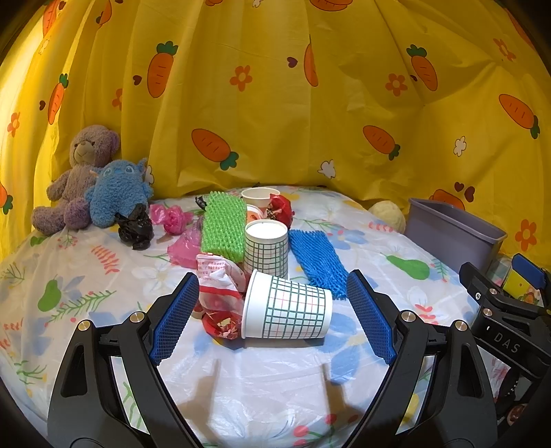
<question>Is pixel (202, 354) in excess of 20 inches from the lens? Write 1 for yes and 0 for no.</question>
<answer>0</answer>
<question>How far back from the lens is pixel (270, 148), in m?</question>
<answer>0.564 meters</answer>
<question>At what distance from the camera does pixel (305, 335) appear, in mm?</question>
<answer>169 millimeters</answer>
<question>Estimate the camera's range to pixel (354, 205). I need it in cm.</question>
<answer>53.0 centimeters</answer>
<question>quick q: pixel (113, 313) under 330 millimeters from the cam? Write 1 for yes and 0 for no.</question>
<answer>1</answer>
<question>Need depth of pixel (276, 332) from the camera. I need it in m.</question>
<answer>0.166 meters</answer>
